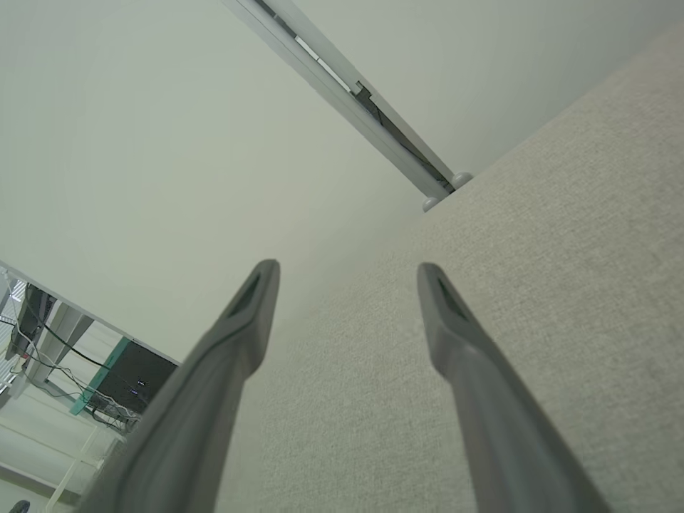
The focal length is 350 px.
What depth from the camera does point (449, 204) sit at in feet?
1.281

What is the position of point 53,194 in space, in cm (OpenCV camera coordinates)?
(-68.9, -14.7, 82.8)

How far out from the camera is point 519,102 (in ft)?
1.919

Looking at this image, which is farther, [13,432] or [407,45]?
[13,432]

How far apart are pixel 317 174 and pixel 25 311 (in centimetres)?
109.7

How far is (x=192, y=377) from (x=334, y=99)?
644mm

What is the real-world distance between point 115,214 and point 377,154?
0.646m

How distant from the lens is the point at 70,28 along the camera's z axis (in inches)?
24.05

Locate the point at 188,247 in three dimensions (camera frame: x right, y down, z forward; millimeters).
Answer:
(-386, -23, 886)

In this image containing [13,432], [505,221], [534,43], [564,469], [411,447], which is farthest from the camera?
[13,432]

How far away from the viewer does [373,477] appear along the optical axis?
8.81 inches

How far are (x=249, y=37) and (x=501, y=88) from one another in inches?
17.35

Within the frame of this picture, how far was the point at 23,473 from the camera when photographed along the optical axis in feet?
7.581

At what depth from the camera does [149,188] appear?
79.6cm

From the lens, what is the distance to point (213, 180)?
765 millimetres

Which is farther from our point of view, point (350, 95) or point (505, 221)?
point (350, 95)

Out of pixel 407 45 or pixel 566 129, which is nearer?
pixel 566 129

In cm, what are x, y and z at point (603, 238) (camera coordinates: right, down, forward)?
(15.6, -1.1, 19.9)

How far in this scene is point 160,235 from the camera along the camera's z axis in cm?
87.4

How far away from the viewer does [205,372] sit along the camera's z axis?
0.070 m

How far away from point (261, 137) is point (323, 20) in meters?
0.238

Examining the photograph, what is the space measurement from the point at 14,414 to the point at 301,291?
9.163ft

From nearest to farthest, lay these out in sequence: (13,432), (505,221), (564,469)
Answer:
1. (564,469)
2. (505,221)
3. (13,432)
